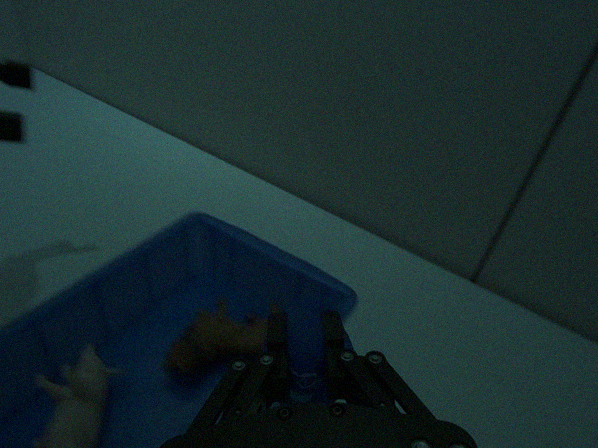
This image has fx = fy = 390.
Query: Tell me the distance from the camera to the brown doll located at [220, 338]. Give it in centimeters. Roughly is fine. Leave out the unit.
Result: 31
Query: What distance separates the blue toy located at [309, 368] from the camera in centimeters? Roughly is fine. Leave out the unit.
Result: 15
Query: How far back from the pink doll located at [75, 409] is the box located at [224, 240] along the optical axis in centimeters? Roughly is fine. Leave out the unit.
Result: 11
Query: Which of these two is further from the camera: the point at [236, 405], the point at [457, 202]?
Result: point at [457, 202]
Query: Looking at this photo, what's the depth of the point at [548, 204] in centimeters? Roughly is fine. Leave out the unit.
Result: 37
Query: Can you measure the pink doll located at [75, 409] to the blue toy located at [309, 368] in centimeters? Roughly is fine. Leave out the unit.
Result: 19
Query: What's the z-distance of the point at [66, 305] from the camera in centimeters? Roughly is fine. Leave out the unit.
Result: 28
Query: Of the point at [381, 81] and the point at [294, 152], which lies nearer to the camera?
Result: point at [381, 81]
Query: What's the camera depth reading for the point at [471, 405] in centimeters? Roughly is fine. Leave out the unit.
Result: 32
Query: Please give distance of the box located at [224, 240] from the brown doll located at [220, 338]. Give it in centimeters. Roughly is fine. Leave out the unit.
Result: 9
